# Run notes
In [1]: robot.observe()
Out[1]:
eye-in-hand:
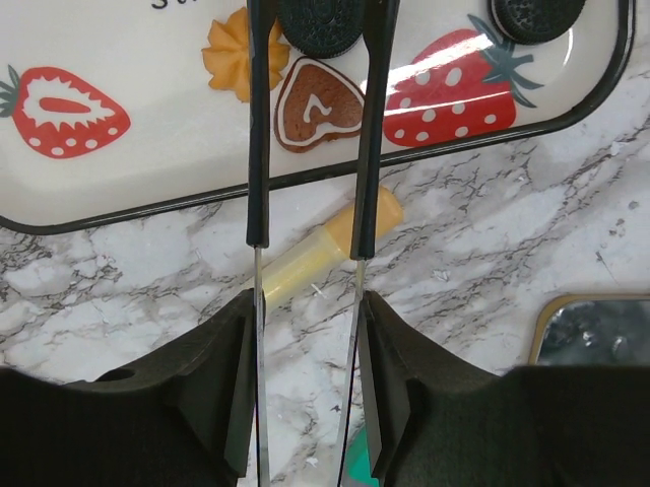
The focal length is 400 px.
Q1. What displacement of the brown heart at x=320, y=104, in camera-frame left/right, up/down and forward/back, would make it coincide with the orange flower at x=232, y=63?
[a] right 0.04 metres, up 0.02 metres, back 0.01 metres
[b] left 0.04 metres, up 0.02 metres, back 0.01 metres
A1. b

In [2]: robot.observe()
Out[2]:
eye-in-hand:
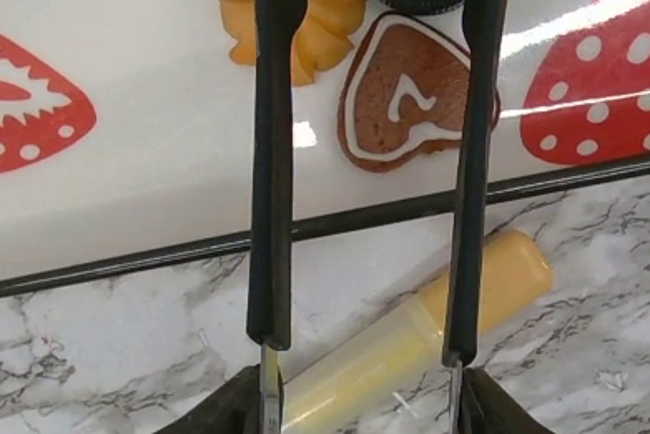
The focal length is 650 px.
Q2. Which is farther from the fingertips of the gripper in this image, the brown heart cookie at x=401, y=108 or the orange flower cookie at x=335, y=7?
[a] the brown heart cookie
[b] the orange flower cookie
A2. b

